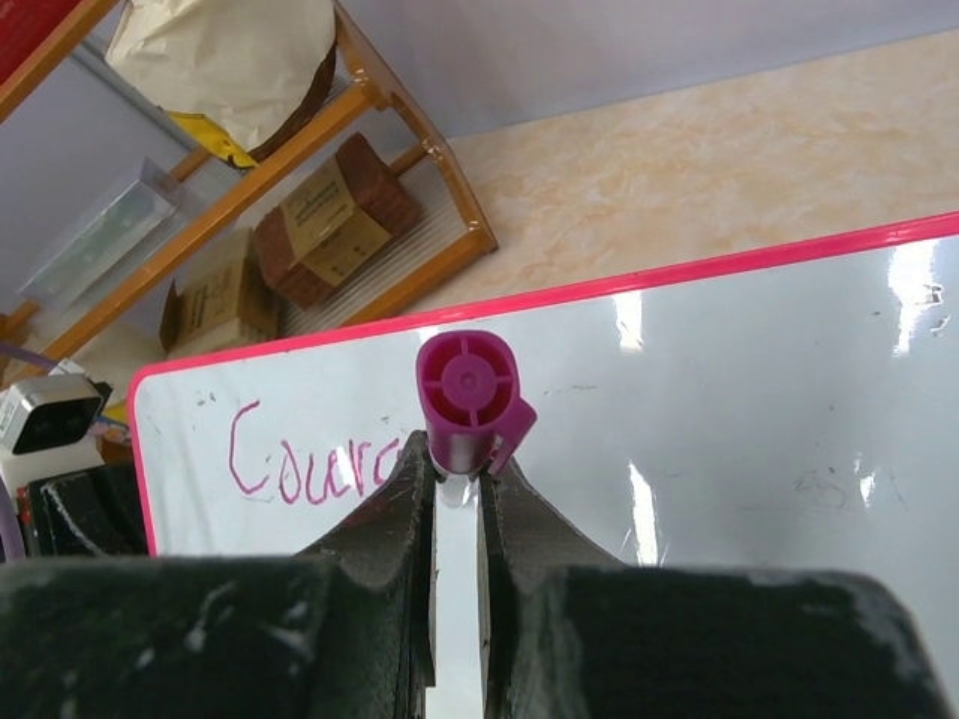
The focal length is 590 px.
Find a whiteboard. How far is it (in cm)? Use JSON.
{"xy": [746, 408], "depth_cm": 17.2}
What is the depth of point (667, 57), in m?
0.475
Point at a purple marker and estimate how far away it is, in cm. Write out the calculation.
Location: (477, 412)
Edges: (424, 413), (519, 393)
Apparent size = √((519 - 424)² + (413 - 393)²) = 97 px
Actual size ≈ 1.4 cm
Distance from the camera = focal length · actual size / apparent size = 590 · 1.4 / 97 = 8.5 cm
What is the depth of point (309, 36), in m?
0.416
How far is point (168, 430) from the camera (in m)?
0.309
